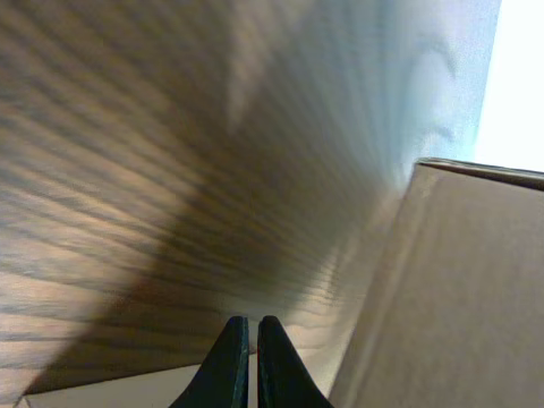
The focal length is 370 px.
Please tell me the depth of the spot at pixel <383, 36> as seen from the camera. No need to be exact. Use a full sentence. In camera coordinates, the spot at pixel <383, 36> has a depth of 0.18 metres.
Range to the spot at pixel <404, 85>? No need to be exact. Use a full sentence. The spot at pixel <404, 85> appears at a camera distance of 0.23 metres.
Depth to the spot at pixel <204, 299>, please. No need to be exact. Use a full sentence. Along the camera's viewing axis, the spot at pixel <204, 299> is 0.19 metres out.
Range to the spot at pixel <353, 185>? No need to be exact. Use a full sentence. The spot at pixel <353, 185> is at a depth of 0.26 metres.
Which is closer: the spot at pixel <28, 170>, the spot at pixel <324, 243>? Use a full sentence. Of the spot at pixel <28, 170> and the spot at pixel <324, 243>, the camera is closer to the spot at pixel <28, 170>.
